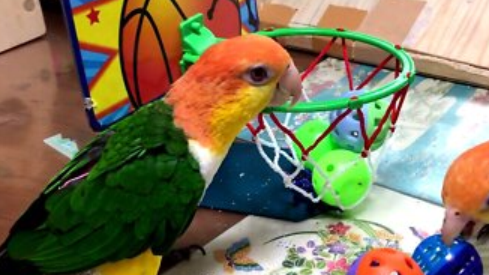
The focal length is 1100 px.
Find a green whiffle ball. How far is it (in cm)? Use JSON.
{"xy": [342, 178], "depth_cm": 66.3}
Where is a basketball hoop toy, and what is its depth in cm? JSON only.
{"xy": [333, 120], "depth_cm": 67.3}
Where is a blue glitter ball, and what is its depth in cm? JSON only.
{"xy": [449, 269], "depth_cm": 59.9}
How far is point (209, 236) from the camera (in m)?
0.67
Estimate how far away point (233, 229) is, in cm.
68.0
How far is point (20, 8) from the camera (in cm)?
90.3
